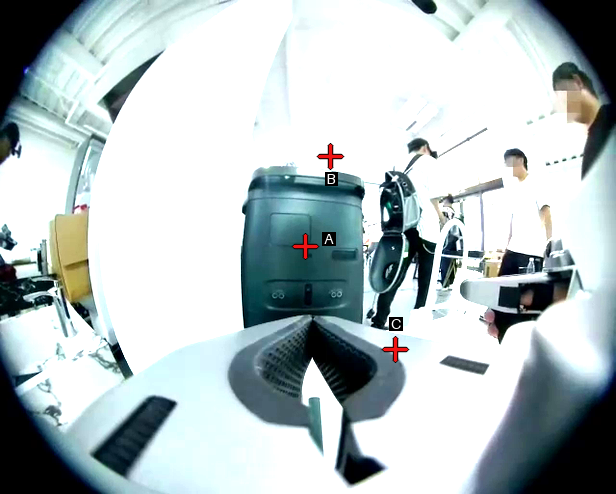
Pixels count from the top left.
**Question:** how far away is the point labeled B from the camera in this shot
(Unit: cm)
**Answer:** 524.2 cm

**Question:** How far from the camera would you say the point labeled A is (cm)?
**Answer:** 54.5 cm

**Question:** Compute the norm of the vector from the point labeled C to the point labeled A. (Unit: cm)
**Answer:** 49.4 cm

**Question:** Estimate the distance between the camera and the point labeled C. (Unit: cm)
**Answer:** 5.7 cm

